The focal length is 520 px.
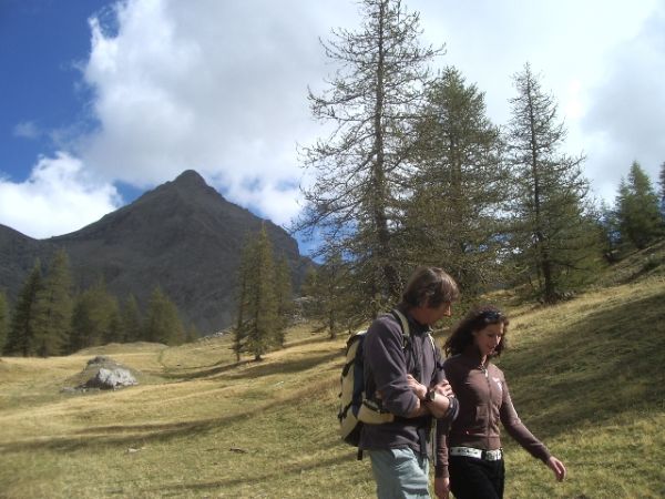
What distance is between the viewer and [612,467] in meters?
7.24

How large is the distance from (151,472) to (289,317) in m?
7.71

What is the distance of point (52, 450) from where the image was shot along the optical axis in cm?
1673

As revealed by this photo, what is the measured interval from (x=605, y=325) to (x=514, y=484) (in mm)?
9413

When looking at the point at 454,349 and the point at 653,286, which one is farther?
the point at 653,286

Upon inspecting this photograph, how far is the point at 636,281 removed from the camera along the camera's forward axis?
29.0m

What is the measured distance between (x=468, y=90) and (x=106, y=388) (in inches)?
1180

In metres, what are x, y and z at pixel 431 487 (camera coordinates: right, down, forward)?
(1.57, 3.76, 8.27)

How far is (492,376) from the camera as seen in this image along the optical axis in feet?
14.0

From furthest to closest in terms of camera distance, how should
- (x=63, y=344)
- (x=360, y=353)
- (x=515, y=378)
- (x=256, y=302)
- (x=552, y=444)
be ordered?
(x=63, y=344) > (x=256, y=302) > (x=515, y=378) > (x=552, y=444) > (x=360, y=353)

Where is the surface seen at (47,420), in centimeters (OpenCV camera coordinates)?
(-1204, 722, 2206)

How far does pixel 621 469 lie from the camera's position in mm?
7121

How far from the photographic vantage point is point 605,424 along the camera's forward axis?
887 cm

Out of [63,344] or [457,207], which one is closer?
[457,207]

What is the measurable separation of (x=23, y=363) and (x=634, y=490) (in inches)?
1944

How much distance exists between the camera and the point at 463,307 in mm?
18359

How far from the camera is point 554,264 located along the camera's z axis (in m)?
27.8

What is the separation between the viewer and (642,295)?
17922 millimetres

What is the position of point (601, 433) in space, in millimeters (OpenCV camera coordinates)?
(4380, 2989, 8523)

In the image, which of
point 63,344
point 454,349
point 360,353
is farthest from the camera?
point 63,344

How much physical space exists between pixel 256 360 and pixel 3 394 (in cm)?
1818

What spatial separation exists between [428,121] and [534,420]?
388 inches

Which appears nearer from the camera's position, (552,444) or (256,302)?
(552,444)
